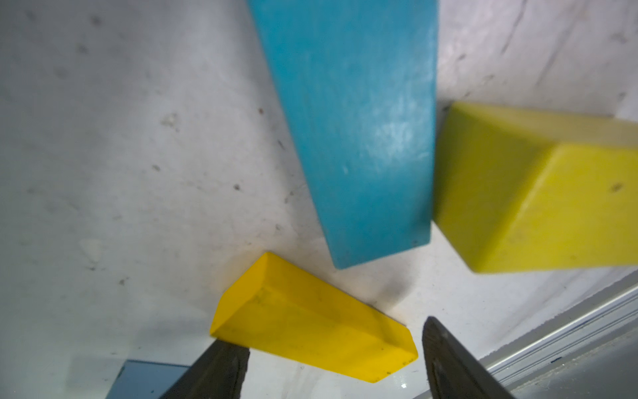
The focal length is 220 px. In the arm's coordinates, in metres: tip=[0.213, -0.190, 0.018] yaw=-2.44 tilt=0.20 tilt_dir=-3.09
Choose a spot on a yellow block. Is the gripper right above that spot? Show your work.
Yellow block: at (304, 321)
Spot straight below the gripper: (329, 326)
Offset right in the picture ≈ -0.009 m
Offset up in the picture ≈ 0.025 m
Picture right, in the arm's axes = (cos(yaw), sin(yaw)) = (cos(-2.44), sin(-2.44)) = (-0.764, -0.645)
Picture up, in the arm's axes = (-sin(yaw), cos(yaw)) = (0.645, -0.764)
Move = offset right * picture right + offset up * picture up = -0.009 * (-0.764, -0.645) + 0.025 * (0.645, -0.764) = (0.023, -0.013) m
New position = tip + move = (0.213, -0.190) + (0.023, -0.013) = (0.236, -0.203) m
Length of the move = sqrt(0.023^2 + (-0.013)^2) = 0.026 m
Lined up (within 0.02 m)? 0.026 >= 0.02, so no
